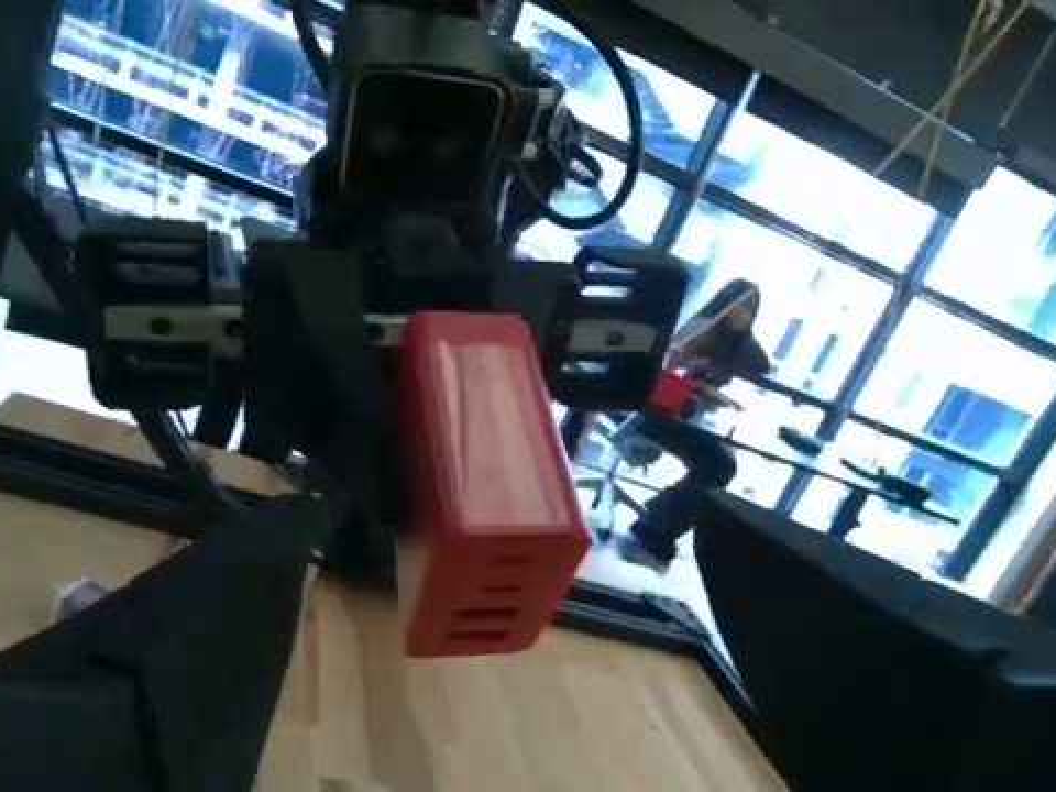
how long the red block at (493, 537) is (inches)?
roughly 3 in
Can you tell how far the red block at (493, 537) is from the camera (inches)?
roughly 5 in
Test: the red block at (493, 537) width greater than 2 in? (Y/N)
N
